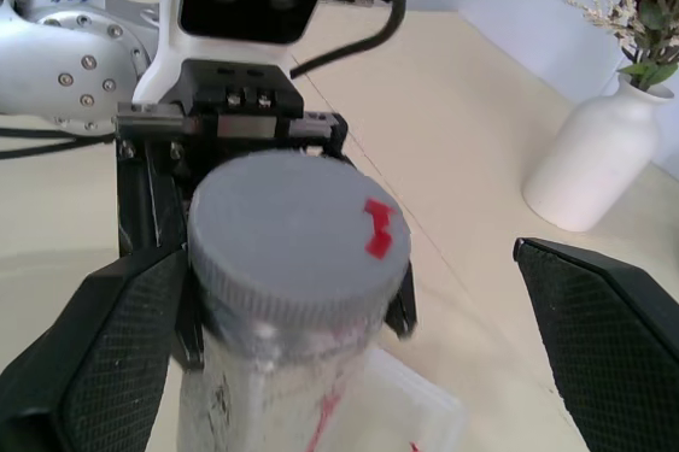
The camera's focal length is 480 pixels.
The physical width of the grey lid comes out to 4.5 cm.
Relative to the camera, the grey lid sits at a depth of 9.6 cm.
